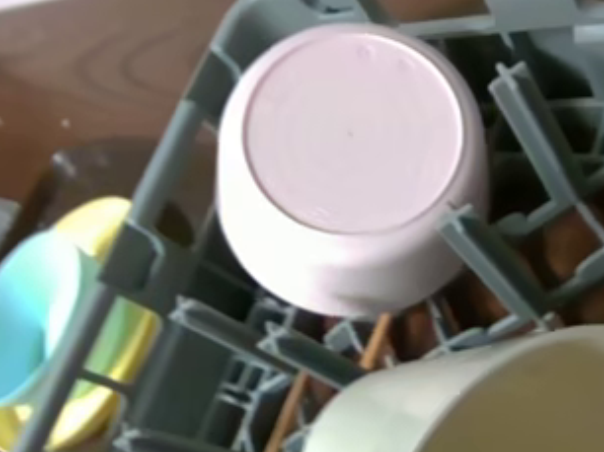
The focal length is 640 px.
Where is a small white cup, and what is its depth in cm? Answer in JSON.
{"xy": [350, 156], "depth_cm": 23.1}
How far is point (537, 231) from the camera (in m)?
0.279
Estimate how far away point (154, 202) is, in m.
0.294
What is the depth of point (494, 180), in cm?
29.3
